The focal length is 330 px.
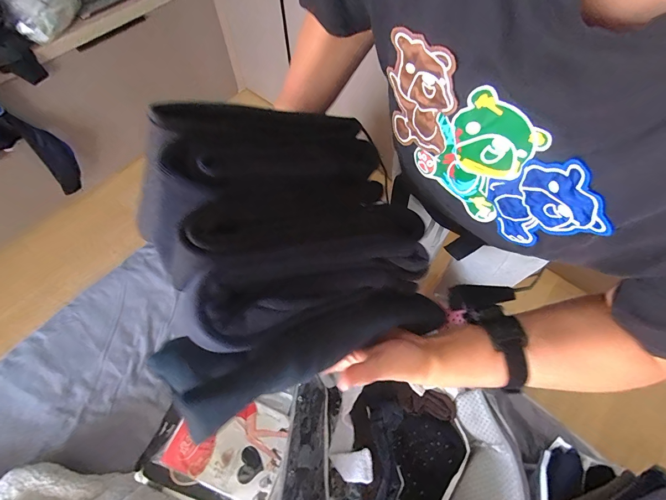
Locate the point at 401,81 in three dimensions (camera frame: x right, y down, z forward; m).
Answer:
(0.060, -0.146, 0.282)

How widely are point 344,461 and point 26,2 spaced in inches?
73.70

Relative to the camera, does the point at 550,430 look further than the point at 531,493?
Yes

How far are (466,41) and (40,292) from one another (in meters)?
1.92

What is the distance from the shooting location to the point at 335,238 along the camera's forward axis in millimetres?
313

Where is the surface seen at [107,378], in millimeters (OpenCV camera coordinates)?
(-547, 311, 790)

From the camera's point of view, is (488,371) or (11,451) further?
(11,451)

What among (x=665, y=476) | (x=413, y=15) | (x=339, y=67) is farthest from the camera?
(x=665, y=476)

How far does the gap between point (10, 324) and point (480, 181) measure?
190.9 cm

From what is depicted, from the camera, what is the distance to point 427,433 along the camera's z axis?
2.133 feet

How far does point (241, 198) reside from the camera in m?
0.29

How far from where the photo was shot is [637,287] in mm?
256

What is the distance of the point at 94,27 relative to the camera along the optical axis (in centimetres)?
138.6

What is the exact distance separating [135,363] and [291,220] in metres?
0.73

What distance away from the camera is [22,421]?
0.77 meters

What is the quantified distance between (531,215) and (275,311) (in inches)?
8.85

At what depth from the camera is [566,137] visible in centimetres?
21.0

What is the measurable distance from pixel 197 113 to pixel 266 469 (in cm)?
67.3

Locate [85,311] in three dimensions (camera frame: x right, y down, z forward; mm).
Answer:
(-651, 161, 857)

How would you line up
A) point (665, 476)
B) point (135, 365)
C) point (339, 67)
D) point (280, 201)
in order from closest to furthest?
point (280, 201) < point (339, 67) < point (665, 476) < point (135, 365)

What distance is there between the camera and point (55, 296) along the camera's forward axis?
149.0 cm

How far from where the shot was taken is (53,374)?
796 mm
